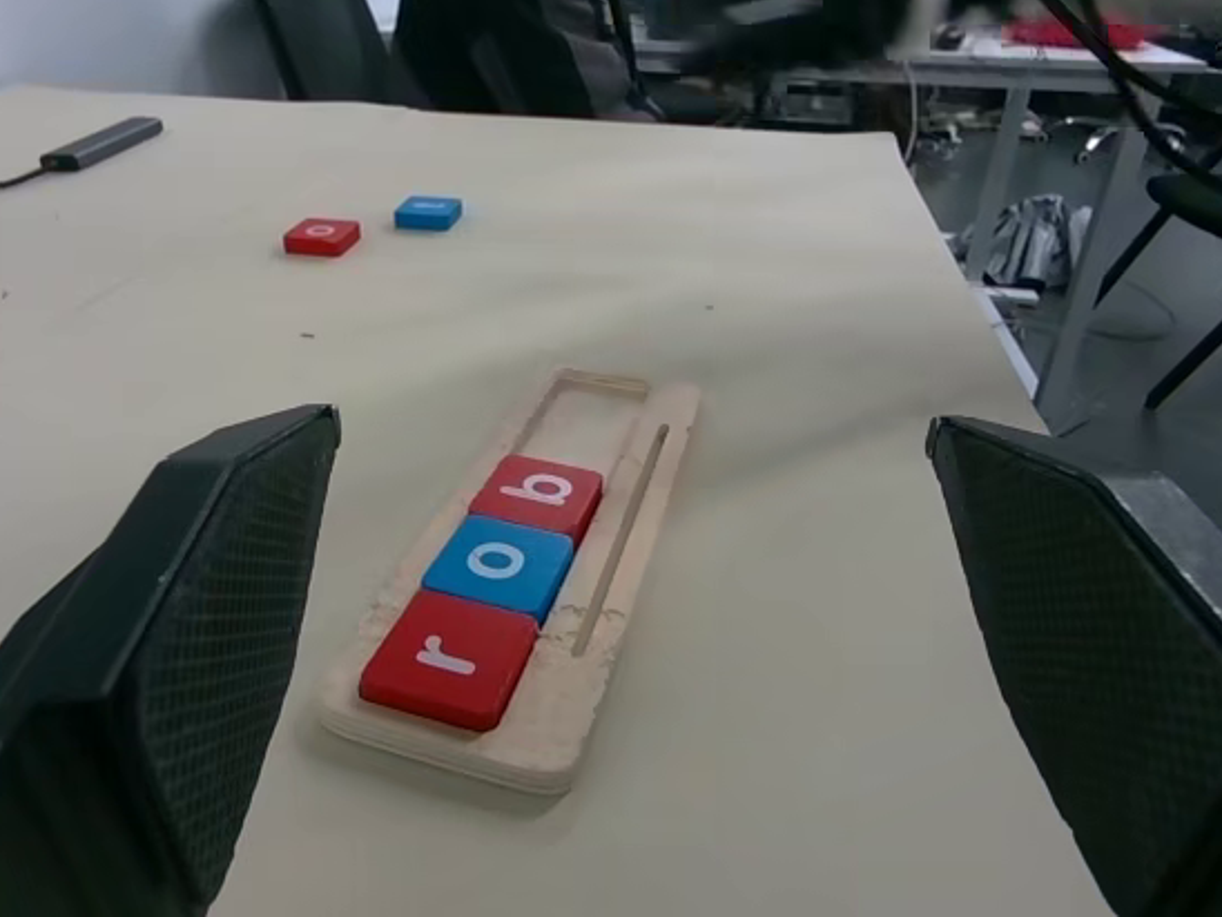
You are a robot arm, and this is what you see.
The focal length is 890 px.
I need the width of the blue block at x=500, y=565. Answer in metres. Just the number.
0.034
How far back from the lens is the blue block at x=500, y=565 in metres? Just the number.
0.244
